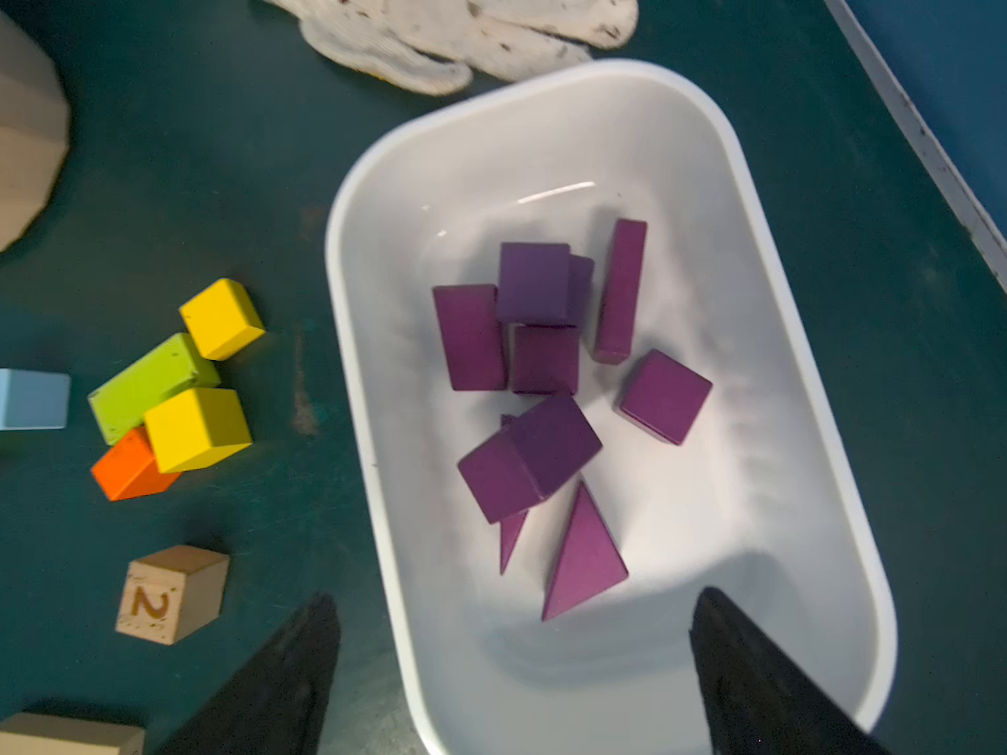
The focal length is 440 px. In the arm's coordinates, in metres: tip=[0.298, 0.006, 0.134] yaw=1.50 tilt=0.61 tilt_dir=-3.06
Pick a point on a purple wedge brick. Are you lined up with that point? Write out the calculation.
Purple wedge brick: pixel (616, 329)
Going straight down, the gripper lands at: (533, 519)
Offset right in the image: about 0.037 m
Offset up in the image: about 0.081 m
Image right, in the arm's axes = (cos(yaw), sin(yaw)) = (cos(1.50), sin(1.50)) = (0.071, 0.997)
Image up, in the arm's axes = (-sin(yaw), cos(yaw)) = (-0.997, 0.071)
Move = offset right * image right + offset up * image up = 0.037 * (0.071, 0.997) + 0.081 * (-0.997, 0.071) = (-0.078, 0.043) m
Goal = tip + move = (0.298, 0.006) + (-0.078, 0.043) = (0.220, 0.049) m
Length of the move = sqrt((-0.078)^2 + 0.043^2) = 0.089 m
Lined up (within 0.02 m)? 0.089 >= 0.02, so no
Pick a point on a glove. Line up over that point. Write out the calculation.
Glove: pixel (375, 36)
Going straight down, the gripper lands at: (533, 519)
Offset right in the image: about -0.088 m
Offset up in the image: about 0.242 m
Image right, in the arm's axes = (cos(yaw), sin(yaw)) = (cos(1.50), sin(1.50)) = (0.071, 0.997)
Image up, in the arm's axes = (-sin(yaw), cos(yaw)) = (-0.997, 0.071)
Move = offset right * image right + offset up * image up = -0.088 * (0.071, 0.997) + 0.242 * (-0.997, 0.071) = (-0.248, -0.071) m
Goal = tip + move = (0.298, 0.006) + (-0.248, -0.071) = (0.050, -0.065) m
Length of the move = sqrt((-0.248)^2 + (-0.071)^2) = 0.258 m
Lined up before moving (within 0.02 m)? 0.258 >= 0.02, so no
